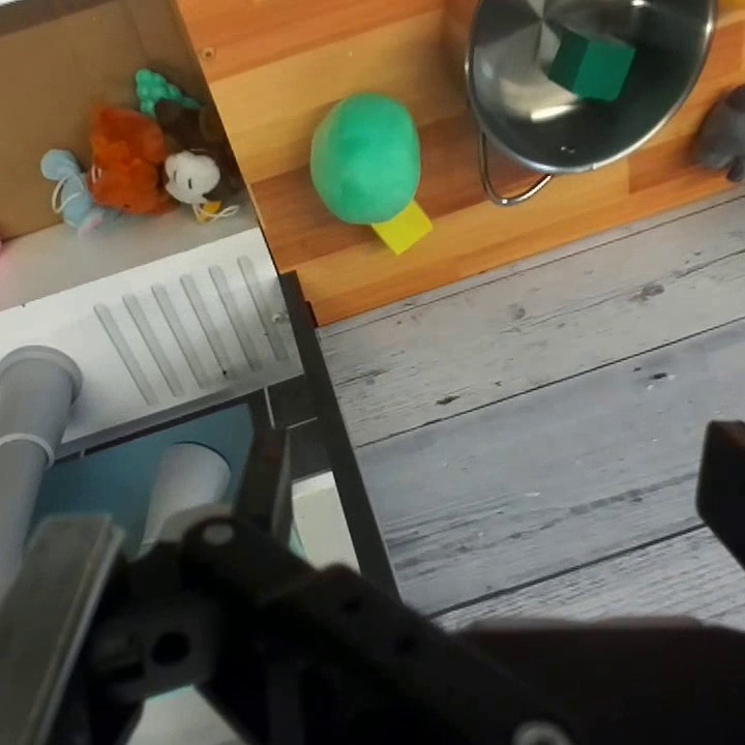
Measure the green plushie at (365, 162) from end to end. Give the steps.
True size ~ 6.5 cm
Opposite edges: (365, 93), (365, 224)
Apparent size = 224 - 93 = 131 px
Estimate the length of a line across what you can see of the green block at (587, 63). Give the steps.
True size ~ 3.8 cm
Opposite edges: (557, 54), (626, 75)
Apparent size = sqrt((626 - 557)**2 + (75 - 54)**2) = 72 px
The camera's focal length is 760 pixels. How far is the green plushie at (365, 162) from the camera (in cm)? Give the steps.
Depth = focal length * true size / apparent size = 760 * 6.5 / 131 = 37.7 cm
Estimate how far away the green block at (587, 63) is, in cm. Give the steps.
Depth = focal length * true size / apparent size = 760 * 3.8 / 72 = 40.1 cm
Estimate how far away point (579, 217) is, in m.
0.48
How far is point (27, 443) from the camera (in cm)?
42.8
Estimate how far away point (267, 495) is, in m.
0.13
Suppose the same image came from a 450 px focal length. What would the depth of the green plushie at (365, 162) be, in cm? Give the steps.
Depth = focal length * true size / apparent size = 450 * 6.5 / 131 = 22.3 cm
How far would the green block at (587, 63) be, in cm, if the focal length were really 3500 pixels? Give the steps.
Depth = focal length * true size / apparent size = 3500 * 3.8 / 72 = 184.7 cm
